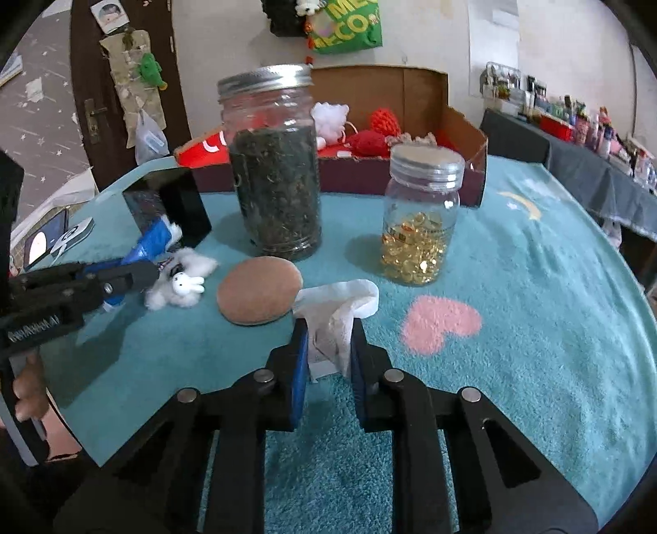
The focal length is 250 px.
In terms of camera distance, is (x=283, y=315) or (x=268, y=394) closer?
(x=268, y=394)

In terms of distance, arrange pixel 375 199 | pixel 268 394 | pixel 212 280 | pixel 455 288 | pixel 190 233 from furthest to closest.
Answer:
pixel 375 199 > pixel 190 233 > pixel 212 280 > pixel 455 288 > pixel 268 394

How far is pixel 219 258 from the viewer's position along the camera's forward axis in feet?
0.614

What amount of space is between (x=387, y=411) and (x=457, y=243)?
0.154 metres

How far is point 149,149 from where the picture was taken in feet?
3.379

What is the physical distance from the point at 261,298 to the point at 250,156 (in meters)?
0.082

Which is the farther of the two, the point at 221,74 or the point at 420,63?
the point at 221,74

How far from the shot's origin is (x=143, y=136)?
97.9 centimetres

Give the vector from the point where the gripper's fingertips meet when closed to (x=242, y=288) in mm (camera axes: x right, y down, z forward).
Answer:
(-54, -20, 23)

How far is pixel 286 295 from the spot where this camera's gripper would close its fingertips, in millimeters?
34

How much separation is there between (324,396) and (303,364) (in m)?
0.027

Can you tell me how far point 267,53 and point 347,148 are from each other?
1.225 metres

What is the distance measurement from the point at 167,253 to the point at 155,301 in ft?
0.154

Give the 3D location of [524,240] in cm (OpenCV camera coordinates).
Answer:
(17.8, -1.9, 17.5)

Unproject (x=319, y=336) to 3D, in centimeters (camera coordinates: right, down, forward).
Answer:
(-0.3, 3.5, 11.7)

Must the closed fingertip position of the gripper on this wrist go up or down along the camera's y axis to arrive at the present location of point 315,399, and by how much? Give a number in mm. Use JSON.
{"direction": "down", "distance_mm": 26}

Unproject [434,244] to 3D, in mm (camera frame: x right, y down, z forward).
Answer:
(61, -10, 135)

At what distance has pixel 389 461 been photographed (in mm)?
77

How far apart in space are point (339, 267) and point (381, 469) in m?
0.125

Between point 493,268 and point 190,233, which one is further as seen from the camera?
point 190,233

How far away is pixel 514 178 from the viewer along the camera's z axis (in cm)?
28.5

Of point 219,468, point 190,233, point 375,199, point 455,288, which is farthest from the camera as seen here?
point 375,199

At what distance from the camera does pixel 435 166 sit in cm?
10.5

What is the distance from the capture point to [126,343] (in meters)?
0.126

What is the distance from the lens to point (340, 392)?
0.104 metres

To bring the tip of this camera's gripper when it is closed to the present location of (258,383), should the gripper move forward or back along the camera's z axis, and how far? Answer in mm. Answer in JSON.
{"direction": "back", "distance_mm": 57}

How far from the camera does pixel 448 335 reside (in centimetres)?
12.1
